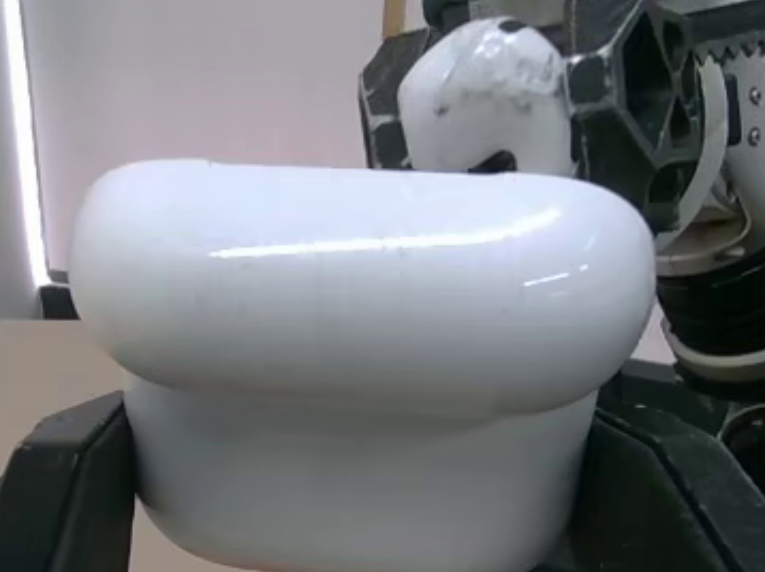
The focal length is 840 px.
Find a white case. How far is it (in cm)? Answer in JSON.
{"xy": [364, 376], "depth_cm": 7.5}
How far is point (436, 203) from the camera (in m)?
0.074
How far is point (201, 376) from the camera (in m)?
0.079
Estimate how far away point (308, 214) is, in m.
0.075
